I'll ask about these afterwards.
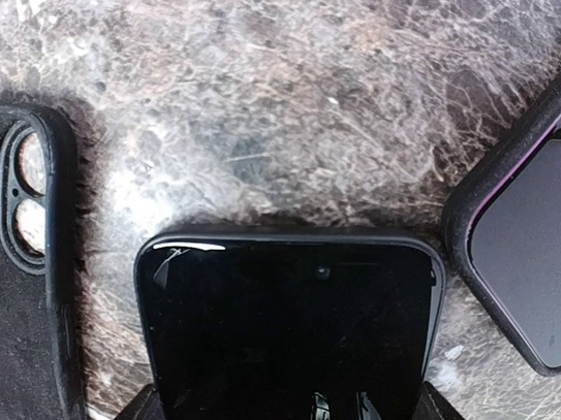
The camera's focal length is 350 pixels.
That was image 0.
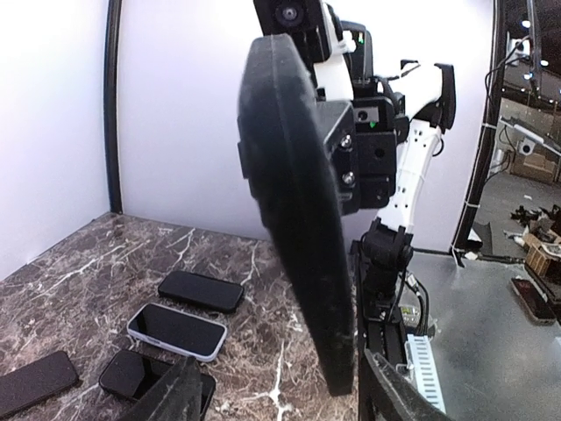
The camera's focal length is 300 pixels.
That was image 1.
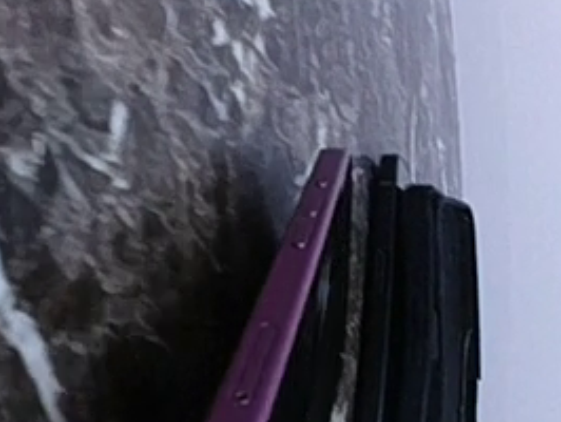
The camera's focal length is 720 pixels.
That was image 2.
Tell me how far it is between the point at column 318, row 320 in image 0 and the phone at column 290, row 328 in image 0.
It's about 0.7 centimetres.

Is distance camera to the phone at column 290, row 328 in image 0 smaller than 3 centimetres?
no

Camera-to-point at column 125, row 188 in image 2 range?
Roughly 12.5 centimetres.

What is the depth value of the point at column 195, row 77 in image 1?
It's roughly 70.1 centimetres from the lens.

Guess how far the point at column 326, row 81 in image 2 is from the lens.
Looks like 23.4 centimetres.

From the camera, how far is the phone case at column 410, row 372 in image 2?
Maybe 26.5 centimetres.

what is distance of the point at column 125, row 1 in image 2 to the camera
12.7 centimetres from the camera.

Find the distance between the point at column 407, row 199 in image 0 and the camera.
Roughly 7.9 centimetres.

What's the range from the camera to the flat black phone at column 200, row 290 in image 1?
Roughly 51.7 centimetres.

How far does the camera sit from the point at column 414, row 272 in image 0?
It's roughly 7.6 centimetres from the lens.

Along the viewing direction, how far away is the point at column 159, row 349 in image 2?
Somewhere near 13.5 centimetres.

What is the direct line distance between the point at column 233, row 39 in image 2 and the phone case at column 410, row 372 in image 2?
Best guess: 15.1 centimetres.

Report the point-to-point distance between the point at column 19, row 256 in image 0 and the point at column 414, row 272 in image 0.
Approximately 10.6 centimetres.

